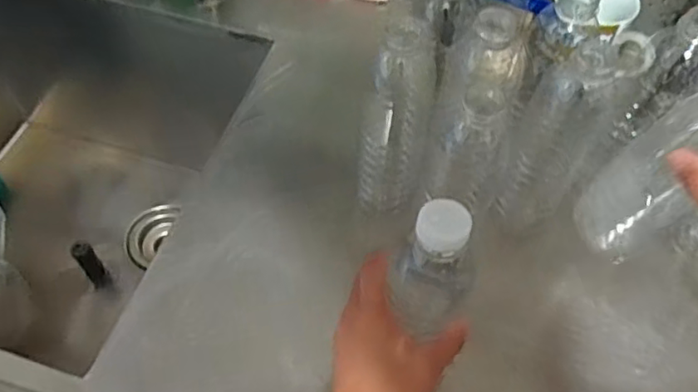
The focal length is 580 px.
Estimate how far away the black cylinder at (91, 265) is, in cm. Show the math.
Endpoints: (75, 242), (106, 287)
Physical span: about 8.3 cm
Span in pixels = sqrt((106 - 75)^2 + (287 - 242)^2) = 55 px
Distance from the camera = focal length * physical span / span in pixels = 580 * 8.3 / 55 = 87.5 cm
